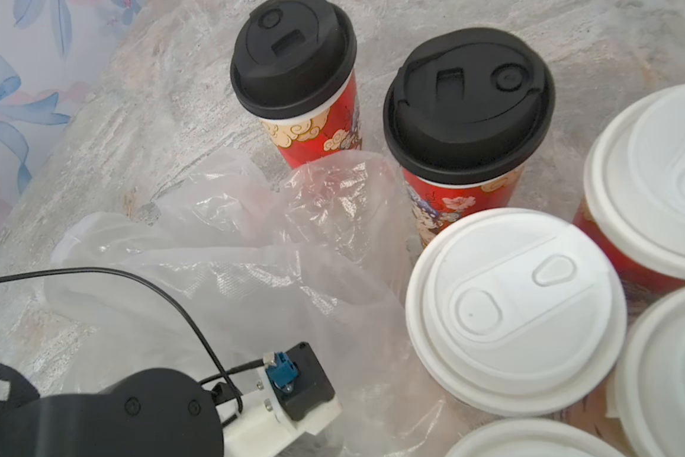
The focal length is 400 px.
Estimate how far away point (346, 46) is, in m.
0.28
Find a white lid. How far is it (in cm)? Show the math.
Location: (515, 293)
Opposite edges: (470, 403), (561, 220)
Apparent size = sqrt((561 - 470)^2 + (403 - 220)^2) = 204 px
Actual size ≈ 8.5 cm
Depth = focal length * actual size / apparent size = 400 * 8.5 / 204 = 16.7 cm
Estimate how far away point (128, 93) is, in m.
0.58
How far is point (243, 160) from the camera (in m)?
0.47
